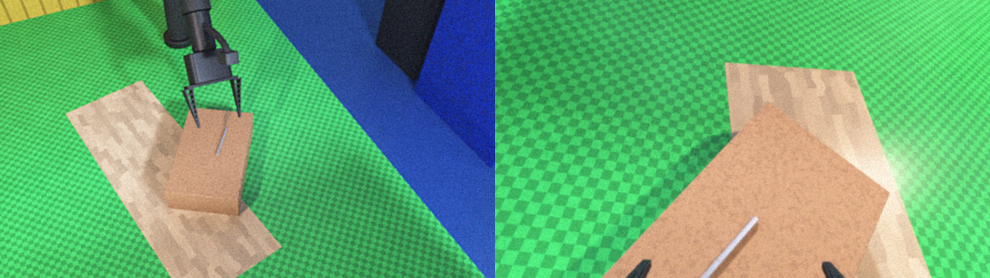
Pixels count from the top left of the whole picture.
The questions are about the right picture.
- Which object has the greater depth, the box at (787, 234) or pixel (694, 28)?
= pixel (694, 28)
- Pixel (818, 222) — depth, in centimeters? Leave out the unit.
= 21.1
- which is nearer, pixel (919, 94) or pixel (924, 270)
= pixel (924, 270)
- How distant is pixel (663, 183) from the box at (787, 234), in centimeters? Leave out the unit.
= 13.7
